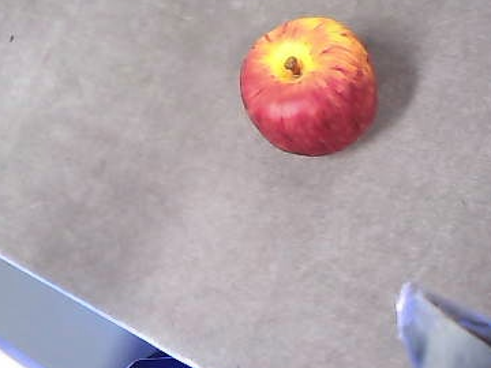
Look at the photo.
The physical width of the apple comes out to 6.7 cm.
